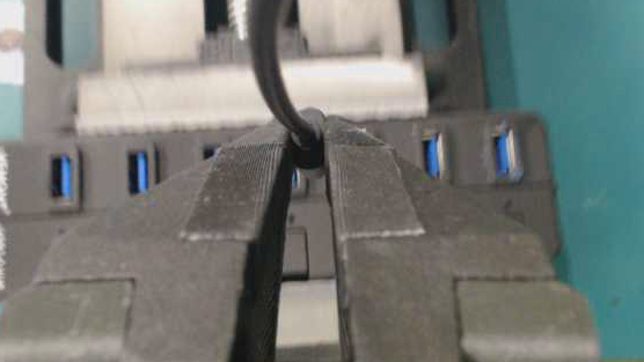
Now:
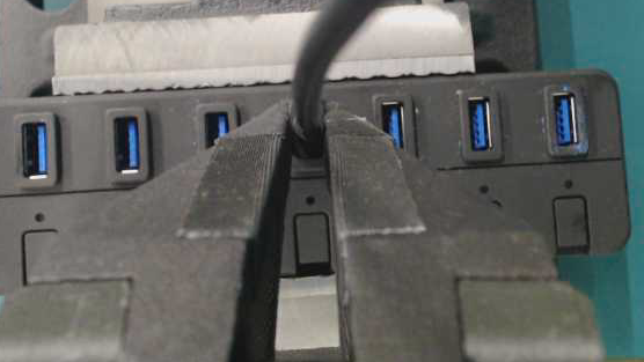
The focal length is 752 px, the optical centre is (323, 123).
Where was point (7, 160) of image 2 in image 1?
[37, 187]
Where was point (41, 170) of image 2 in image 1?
[65, 196]
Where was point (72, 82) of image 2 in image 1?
[92, 122]
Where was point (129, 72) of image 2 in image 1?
[140, 113]
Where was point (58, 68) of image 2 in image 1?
[80, 109]
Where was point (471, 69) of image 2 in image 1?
[425, 112]
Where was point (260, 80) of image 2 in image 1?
[250, 123]
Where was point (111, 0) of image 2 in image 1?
[124, 57]
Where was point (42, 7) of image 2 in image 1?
[62, 68]
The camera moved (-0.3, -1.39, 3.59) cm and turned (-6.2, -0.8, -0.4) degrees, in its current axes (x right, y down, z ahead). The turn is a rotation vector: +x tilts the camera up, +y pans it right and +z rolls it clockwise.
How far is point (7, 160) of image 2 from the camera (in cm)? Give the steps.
In image 1: (37, 187)
Lens distortion: small
With the camera's turn undone = (37, 187) rotated by (6.2, 0.8, 0.4) degrees = (50, 103)
Parallax in y = 103 - 160 = -57 px
Pixels from centre = 103 - 123 = -20 px
Depth = (focal length × move down - pixels from centre × move ahead) / parallax = (752 × (-1.39) - (-20) × 3.59) / (-57) = (-1045.28 - (-71.8)) / (-57) = -973.48 / (-57) = 17.1 cm
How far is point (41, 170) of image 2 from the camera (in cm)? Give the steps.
In image 1: (65, 196)
Lens distortion: small
With the camera's turn undone = (65, 196) rotated by (6.2, 0.8, 0.4) degrees = (78, 112)
Parallax in y = 112 - 170 = -58 px
Pixels from centre = 112 - 123 = -11 px
Depth = (focal length × move down - pixels from centre × move ahead) / parallax = (752 × (-1.39) - (-11) × 3.59) / (-58) = (-1045.28 - (-39.49)) / (-58) = -1005.79 / (-58) = 17.3 cm
